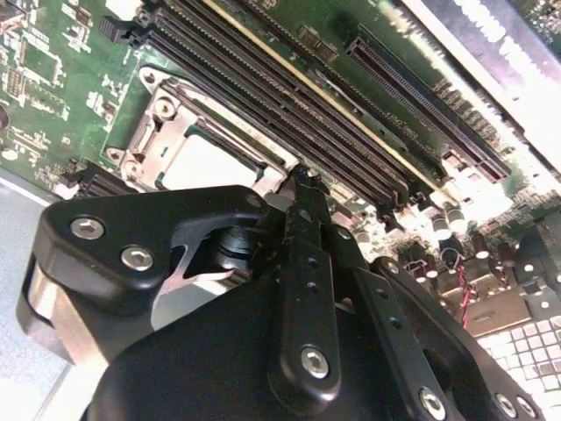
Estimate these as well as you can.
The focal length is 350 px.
distance from camera to the spot at pixel [134, 93]: 161 mm
estimated depth of the cpu @ [206, 163]: 172 mm
straight-line distance the cpu @ [206, 163] to the spot at pixel [472, 391]: 139 mm
true distance the spot at pixel [104, 199] to the spot at pixel [504, 321]: 195 mm
the spot at pixel [104, 199] z distance from camera: 80 mm
viewer distance to the spot at pixel [472, 391]: 80 mm
sensor-to-spot at pixel [280, 101] distance: 148 mm
